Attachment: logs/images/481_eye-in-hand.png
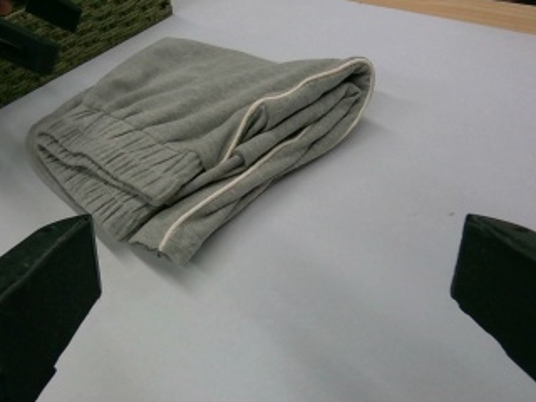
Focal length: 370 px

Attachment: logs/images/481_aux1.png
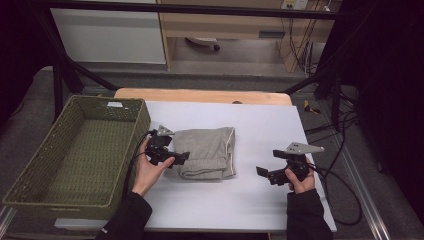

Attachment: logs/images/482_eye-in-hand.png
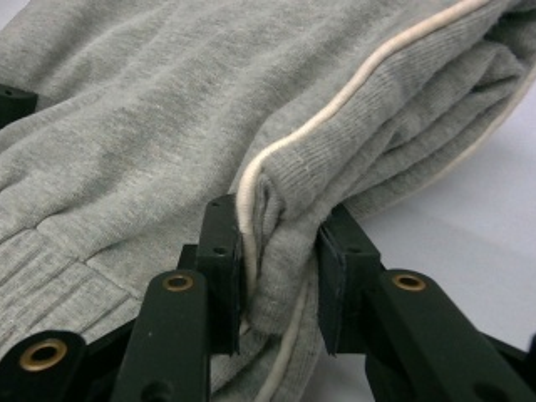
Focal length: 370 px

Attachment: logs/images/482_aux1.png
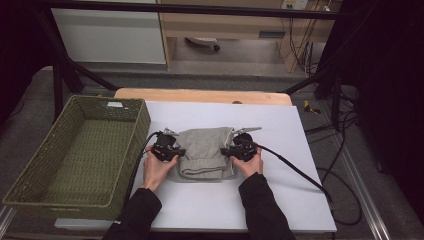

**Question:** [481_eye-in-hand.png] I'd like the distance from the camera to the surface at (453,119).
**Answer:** 26.3 cm

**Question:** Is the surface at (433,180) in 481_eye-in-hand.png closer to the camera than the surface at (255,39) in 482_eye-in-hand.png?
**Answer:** No

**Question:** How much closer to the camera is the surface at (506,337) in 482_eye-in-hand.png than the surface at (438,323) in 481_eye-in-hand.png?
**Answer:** 7.0 cm

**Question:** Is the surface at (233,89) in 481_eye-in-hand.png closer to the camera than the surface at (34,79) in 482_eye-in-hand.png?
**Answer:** No

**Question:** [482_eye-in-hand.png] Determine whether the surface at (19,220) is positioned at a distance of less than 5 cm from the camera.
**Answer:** No

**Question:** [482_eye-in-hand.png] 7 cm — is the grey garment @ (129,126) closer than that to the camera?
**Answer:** No

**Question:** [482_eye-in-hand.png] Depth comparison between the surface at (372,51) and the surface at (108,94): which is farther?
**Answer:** The surface at (108,94)

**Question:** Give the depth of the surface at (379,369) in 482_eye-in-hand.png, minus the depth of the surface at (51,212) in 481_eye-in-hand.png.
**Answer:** -18.7 cm

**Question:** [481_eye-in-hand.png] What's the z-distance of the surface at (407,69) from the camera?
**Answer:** 31.1 cm

